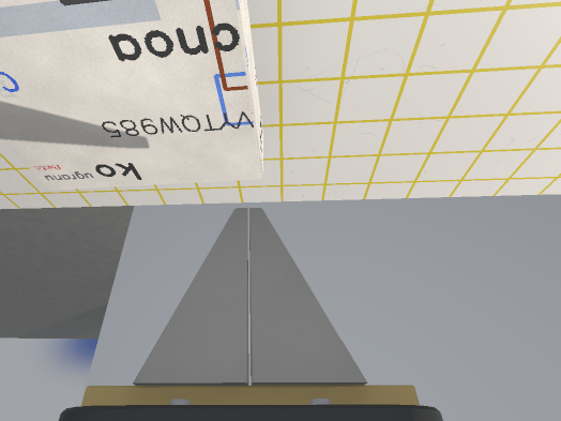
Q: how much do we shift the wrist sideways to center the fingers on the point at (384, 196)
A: right by 98mm
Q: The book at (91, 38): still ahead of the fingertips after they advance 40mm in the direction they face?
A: no
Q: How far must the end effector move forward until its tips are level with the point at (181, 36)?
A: 28mm
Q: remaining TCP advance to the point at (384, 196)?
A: 63mm
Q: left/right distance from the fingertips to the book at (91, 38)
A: left by 52mm
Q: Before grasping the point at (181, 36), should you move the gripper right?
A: no
